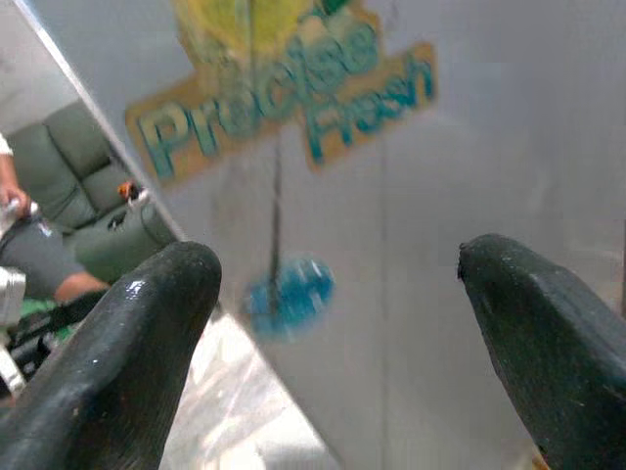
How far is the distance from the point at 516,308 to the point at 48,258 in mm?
1170

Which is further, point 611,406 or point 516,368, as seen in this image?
point 516,368

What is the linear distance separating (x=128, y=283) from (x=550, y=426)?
8.0 cm

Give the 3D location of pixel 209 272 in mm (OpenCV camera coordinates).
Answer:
(-24, 10, 92)

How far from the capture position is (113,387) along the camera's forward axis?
0.188 ft

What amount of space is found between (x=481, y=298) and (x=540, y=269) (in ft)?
0.057

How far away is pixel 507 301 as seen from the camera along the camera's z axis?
2.93 inches

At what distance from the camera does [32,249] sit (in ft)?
3.236

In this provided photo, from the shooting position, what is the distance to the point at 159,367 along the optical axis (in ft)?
0.232

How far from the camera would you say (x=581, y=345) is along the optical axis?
63 millimetres

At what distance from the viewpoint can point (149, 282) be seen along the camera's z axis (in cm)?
7.3

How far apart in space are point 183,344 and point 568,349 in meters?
0.072

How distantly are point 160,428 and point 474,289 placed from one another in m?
0.072

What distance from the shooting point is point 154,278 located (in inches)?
2.95

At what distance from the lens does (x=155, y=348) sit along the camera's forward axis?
6.8cm

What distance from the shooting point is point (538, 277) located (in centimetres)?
6.8

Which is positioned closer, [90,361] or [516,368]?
[90,361]

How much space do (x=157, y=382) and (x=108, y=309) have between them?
1.6 cm

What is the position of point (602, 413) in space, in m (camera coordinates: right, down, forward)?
(0.042, 0.026, 0.056)

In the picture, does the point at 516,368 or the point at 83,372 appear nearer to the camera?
the point at 83,372

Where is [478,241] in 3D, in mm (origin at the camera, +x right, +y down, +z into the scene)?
(43, 3, 100)
